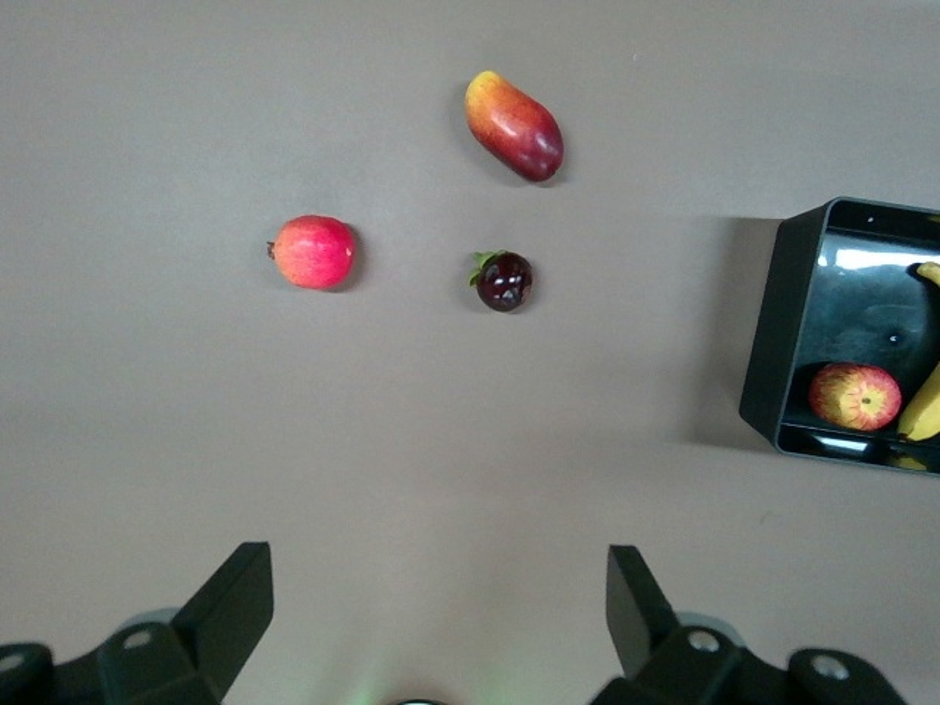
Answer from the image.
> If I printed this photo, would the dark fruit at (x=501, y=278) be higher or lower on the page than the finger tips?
higher
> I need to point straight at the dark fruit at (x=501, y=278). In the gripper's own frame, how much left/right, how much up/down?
3.6 centimetres to the right, 10.6 centimetres up
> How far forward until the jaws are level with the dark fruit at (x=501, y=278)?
41.4 centimetres
